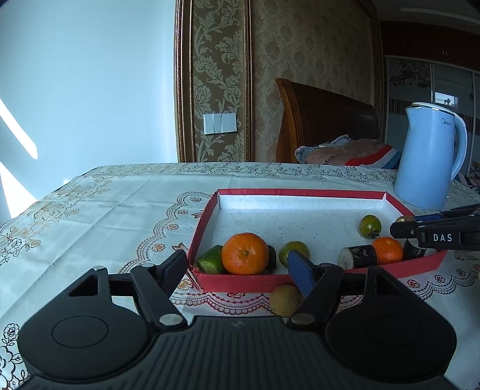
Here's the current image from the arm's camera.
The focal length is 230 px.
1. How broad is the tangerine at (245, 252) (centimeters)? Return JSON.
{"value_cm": 4.2}
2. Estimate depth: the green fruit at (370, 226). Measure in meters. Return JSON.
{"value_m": 0.268}
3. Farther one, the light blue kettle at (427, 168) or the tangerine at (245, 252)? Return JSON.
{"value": "light blue kettle"}
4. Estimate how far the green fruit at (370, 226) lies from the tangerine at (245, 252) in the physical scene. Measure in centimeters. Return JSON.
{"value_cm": 19.1}
